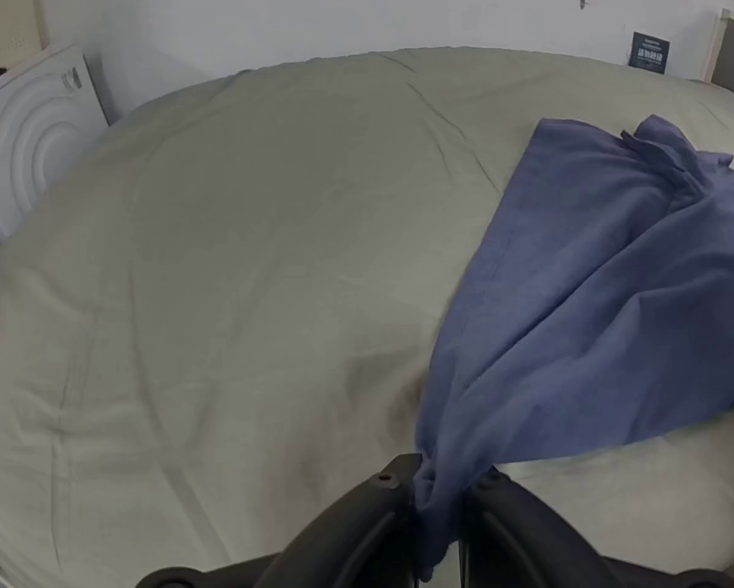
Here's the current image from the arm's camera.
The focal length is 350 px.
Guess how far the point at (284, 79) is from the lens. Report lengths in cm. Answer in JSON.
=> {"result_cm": 67.9}
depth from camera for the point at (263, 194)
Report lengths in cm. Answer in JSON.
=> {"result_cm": 33.9}
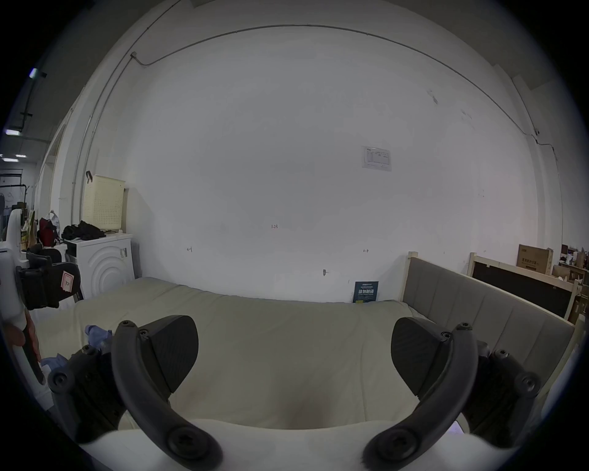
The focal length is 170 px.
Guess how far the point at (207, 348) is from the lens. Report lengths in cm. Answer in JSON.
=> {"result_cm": 52.9}
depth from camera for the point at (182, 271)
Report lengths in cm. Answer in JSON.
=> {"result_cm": 116.2}
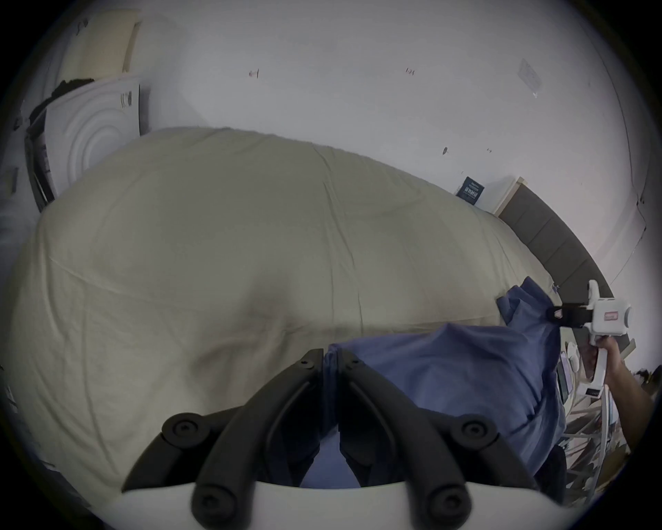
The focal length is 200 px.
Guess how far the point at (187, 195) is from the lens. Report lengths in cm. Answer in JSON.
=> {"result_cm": 28.5}
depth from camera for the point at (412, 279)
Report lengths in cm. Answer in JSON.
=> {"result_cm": 29.9}
